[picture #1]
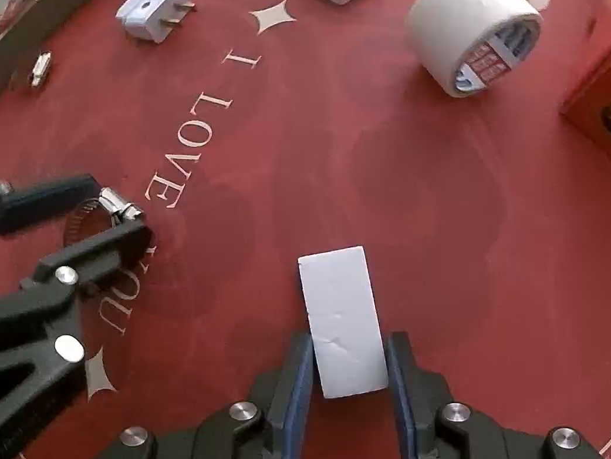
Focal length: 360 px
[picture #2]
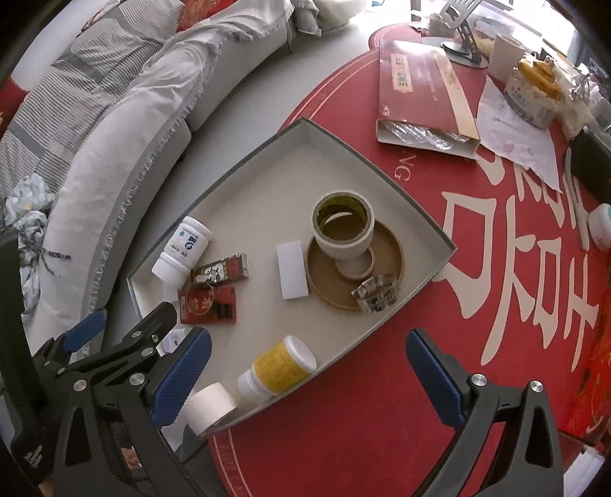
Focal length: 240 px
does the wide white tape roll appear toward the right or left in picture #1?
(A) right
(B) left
A
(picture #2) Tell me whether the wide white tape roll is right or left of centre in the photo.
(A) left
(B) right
A
